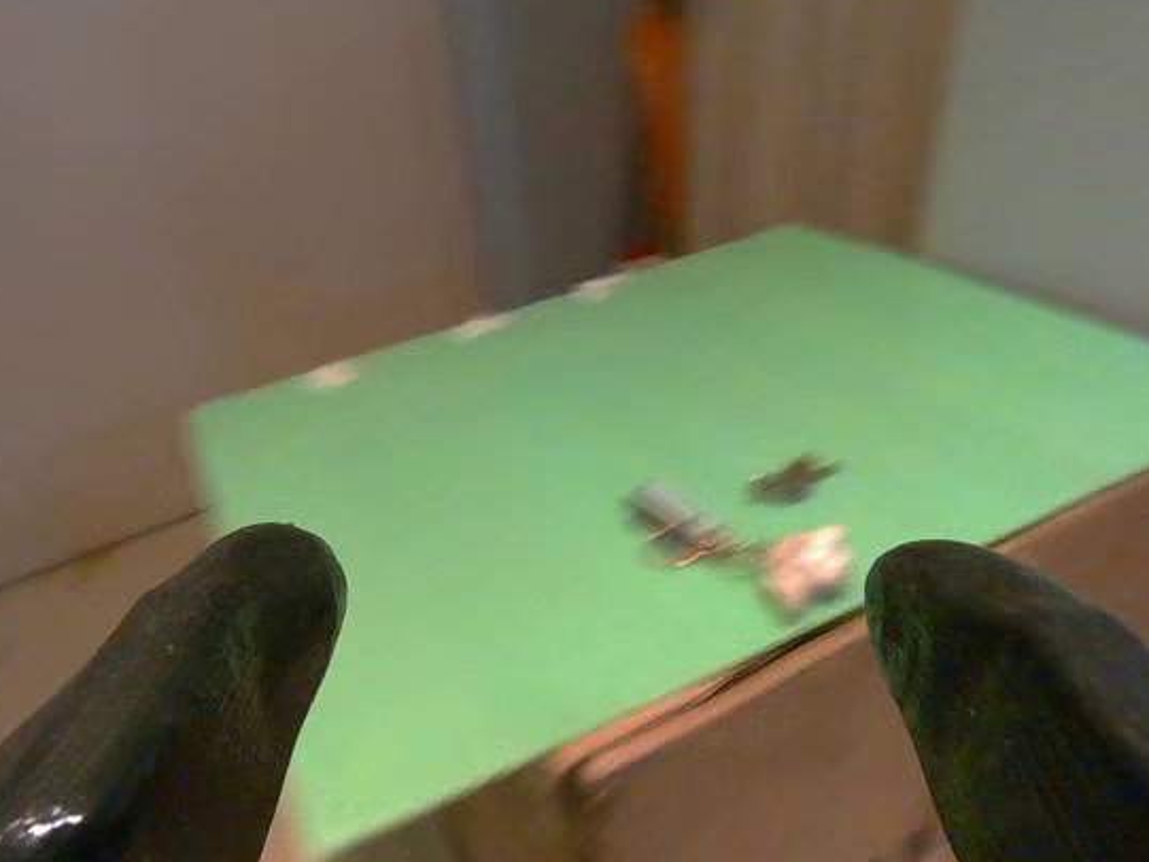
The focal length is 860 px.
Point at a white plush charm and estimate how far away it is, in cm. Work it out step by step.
Pixel: (810, 563)
Opposite edges: (764, 583), (852, 558)
Size in pixels = sqrt((852 - 764)**2 + (583 - 558)**2) = 91 px
Physical size ~ 4.5 cm
Depth = focal length * physical size / size in pixels = 860 * 4.5 / 91 = 42.5 cm
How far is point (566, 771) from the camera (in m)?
0.347
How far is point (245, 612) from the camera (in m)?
0.077
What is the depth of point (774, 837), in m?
0.433
